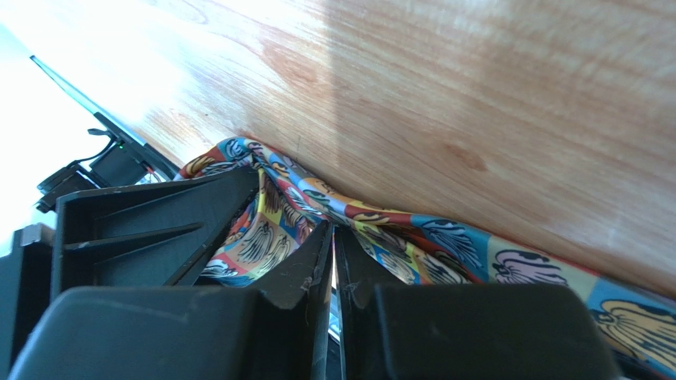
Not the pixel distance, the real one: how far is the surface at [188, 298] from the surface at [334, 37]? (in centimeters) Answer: ~6 centimetres
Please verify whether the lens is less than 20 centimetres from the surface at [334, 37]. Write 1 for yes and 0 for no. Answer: 1
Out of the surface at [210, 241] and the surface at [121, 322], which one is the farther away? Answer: The surface at [210, 241]
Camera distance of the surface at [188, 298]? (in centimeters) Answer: ~3 centimetres
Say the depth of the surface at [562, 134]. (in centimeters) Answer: ~5 centimetres
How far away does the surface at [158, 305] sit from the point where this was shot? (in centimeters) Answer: ~3 centimetres
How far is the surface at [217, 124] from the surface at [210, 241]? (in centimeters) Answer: ~6 centimetres
